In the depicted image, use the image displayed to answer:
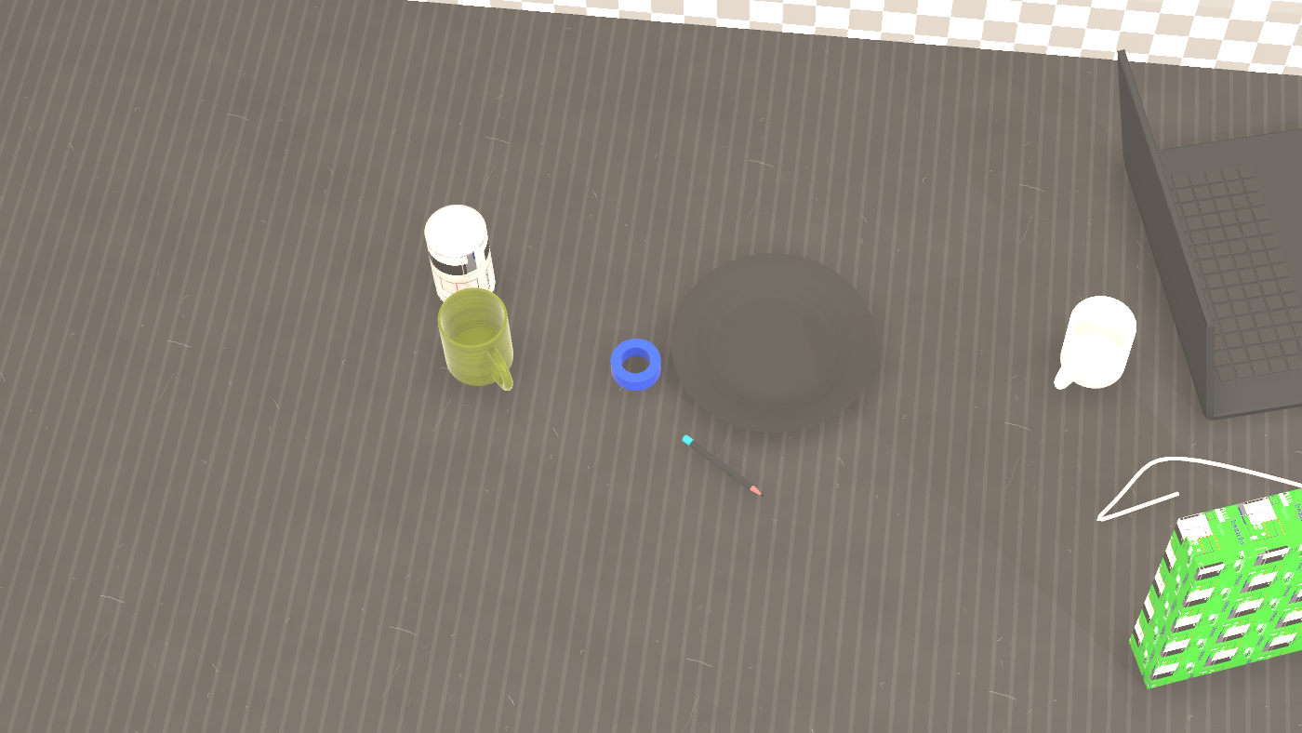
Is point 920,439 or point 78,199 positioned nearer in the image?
point 920,439

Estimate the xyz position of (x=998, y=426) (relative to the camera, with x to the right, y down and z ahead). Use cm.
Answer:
(37.1, 6.4, 244.8)

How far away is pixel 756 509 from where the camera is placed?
2408 millimetres

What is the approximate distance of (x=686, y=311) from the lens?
2.507m

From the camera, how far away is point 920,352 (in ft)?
8.184

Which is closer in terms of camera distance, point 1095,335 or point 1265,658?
point 1265,658

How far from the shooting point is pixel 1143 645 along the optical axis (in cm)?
227.6

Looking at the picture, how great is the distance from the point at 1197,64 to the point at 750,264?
2.553 ft

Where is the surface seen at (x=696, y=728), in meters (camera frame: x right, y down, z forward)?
(0.045, 0.362, 2.292)

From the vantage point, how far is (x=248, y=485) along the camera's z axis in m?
2.438

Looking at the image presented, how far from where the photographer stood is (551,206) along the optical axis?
8.528 ft

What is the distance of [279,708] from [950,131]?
999 millimetres

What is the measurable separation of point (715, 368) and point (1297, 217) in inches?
26.54

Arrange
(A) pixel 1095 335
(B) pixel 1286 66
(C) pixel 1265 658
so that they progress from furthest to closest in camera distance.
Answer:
(B) pixel 1286 66
(A) pixel 1095 335
(C) pixel 1265 658

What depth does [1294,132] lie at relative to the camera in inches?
102.60

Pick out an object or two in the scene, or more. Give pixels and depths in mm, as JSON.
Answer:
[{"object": "can", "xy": [458, 250], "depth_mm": 2430}]

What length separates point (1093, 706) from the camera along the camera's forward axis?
229.2cm

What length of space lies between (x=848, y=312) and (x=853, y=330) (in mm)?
23
